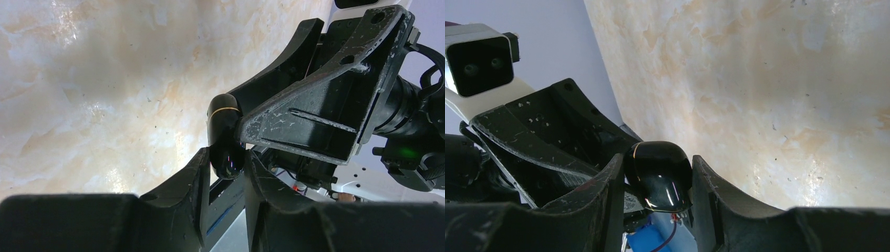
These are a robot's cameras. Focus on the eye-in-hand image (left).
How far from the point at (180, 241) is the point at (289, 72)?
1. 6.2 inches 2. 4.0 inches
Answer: 1.
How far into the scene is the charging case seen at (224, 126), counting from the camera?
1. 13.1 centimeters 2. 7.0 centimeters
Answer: 1.
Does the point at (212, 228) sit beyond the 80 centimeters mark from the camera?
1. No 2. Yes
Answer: 1.
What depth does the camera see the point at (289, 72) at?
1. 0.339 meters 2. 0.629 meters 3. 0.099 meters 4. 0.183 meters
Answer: 4.
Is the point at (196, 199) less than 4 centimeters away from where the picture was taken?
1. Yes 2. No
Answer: 2.
